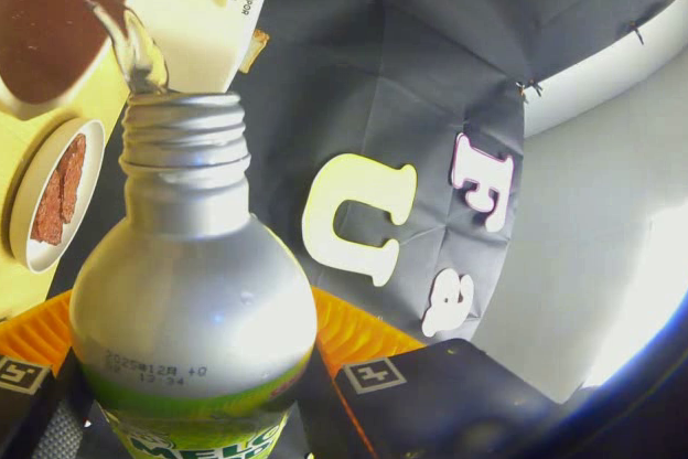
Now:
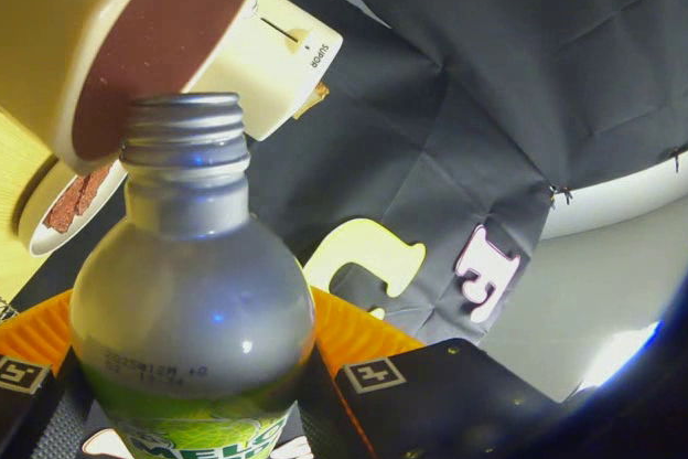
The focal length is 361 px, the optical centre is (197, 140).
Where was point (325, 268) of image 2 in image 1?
[324, 210]
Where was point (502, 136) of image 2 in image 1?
[452, 45]
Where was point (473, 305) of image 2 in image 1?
[483, 214]
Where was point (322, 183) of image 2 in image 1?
[293, 131]
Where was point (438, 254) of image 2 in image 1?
[429, 171]
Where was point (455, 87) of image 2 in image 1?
[392, 10]
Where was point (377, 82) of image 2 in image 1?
[315, 21]
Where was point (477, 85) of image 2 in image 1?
[415, 4]
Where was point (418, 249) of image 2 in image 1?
[408, 172]
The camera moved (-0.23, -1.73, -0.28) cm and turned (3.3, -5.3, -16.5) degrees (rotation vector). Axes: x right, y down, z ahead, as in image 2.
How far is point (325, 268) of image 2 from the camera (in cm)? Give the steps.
Same point in image 1: (324, 210)
Lens distortion: too large to triangulate
Depth ≈ 68.8 cm
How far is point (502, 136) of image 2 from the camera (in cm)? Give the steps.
Same point in image 1: (452, 45)
Lens distortion: too large to triangulate
Depth ≈ 90.0 cm
